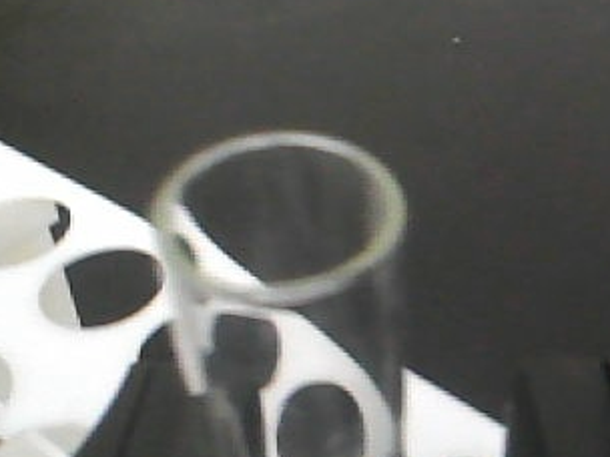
I'd like the distance from the camera to the rack tube at x=279, y=301.
[a] 159 mm
[b] 19 mm
[c] 79 mm
[d] 39 mm
Answer: c
What depth would a depth sensor at the camera report for the spot at x=209, y=5?
[a] 491 mm
[b] 231 mm
Answer: a
Tell me how far it is between the rack tube at x=279, y=301 and the spot at x=410, y=29.
[a] 862 mm
[b] 396 mm
Answer: b
Range to the spot at x=408, y=103?
[a] 410 mm
[b] 871 mm
Answer: a
From where the camera stands, is the spot at x=235, y=119 or the spot at x=346, y=173 closer?
[a] the spot at x=235, y=119
[b] the spot at x=346, y=173
Answer: b
Depth reading at the spot at x=231, y=127?
[a] 232 mm
[b] 405 mm
Answer: b
